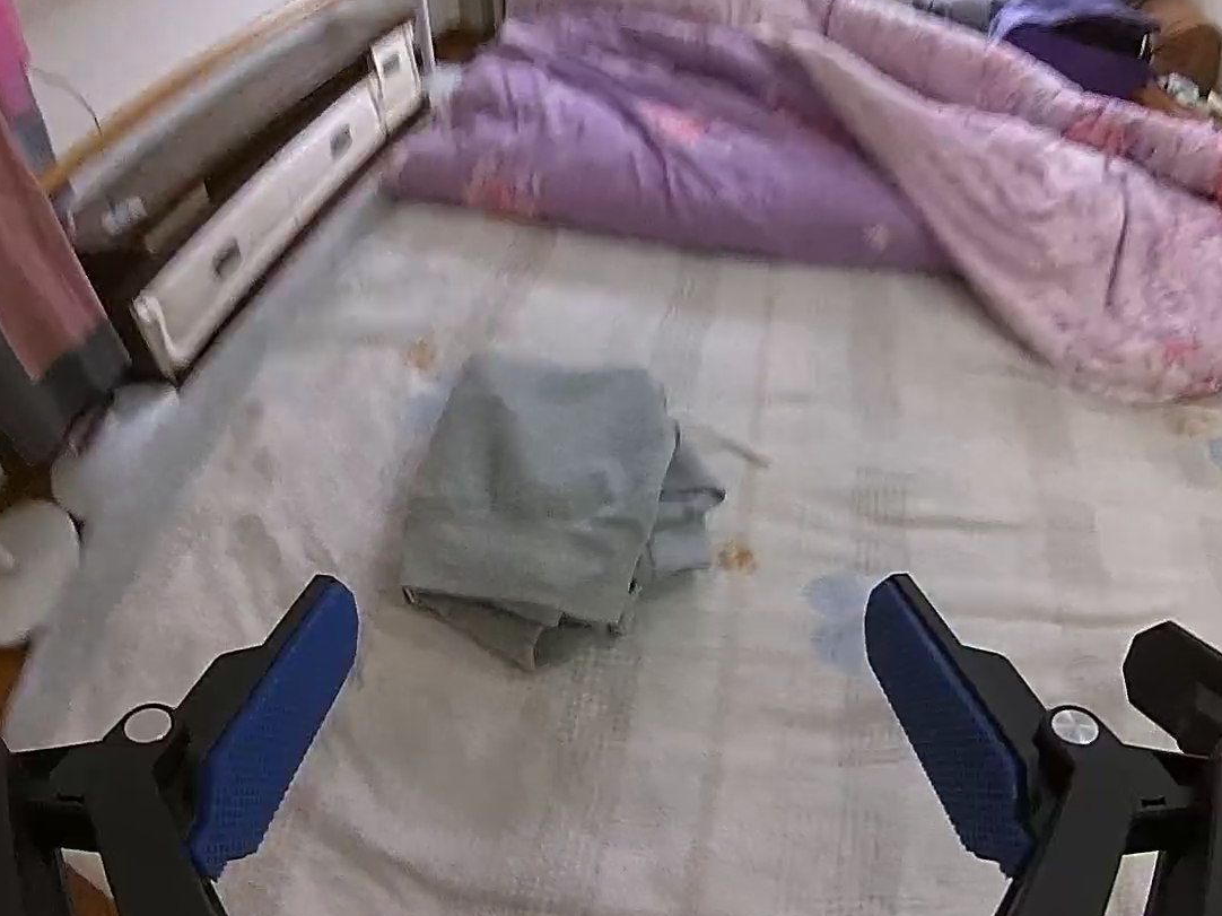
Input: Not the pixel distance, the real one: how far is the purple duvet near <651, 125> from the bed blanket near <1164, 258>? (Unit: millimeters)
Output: My estimate is 766 mm.
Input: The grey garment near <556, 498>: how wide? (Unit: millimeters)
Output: 248 mm
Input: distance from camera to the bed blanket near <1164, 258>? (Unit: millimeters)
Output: Roughly 711 mm.
